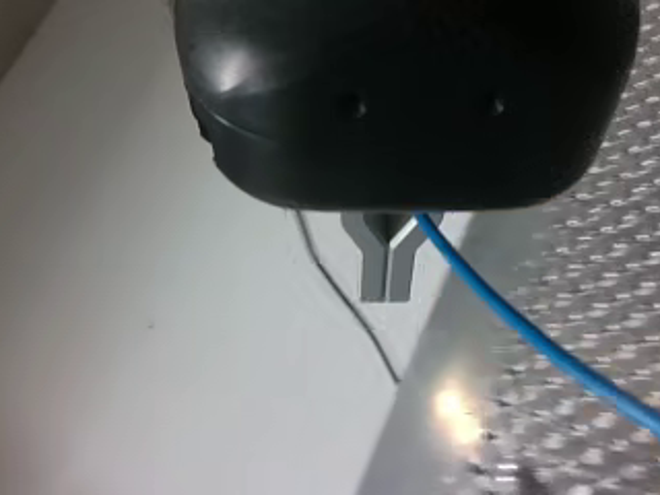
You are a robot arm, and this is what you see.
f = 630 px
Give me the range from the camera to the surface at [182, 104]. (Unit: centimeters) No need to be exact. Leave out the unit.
174

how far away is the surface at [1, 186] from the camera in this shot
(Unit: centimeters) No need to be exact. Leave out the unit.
192

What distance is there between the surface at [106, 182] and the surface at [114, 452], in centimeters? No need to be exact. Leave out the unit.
76

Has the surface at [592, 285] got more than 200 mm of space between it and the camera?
yep

